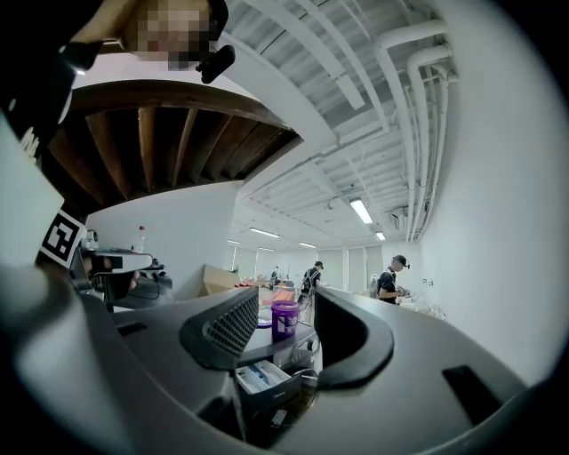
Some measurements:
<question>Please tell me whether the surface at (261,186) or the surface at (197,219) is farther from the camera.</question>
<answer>surface at (261,186)</answer>
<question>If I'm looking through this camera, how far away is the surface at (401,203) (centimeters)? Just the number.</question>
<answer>241</answer>
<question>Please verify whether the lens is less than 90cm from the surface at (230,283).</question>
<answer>No</answer>
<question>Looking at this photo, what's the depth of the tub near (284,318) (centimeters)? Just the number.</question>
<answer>59</answer>
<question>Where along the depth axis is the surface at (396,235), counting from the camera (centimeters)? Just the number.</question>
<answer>374</answer>
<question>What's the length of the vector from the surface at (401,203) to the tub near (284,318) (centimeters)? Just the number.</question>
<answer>327</answer>
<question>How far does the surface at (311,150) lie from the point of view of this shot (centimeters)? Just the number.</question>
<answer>127</answer>
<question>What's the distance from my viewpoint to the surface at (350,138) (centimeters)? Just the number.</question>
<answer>108</answer>
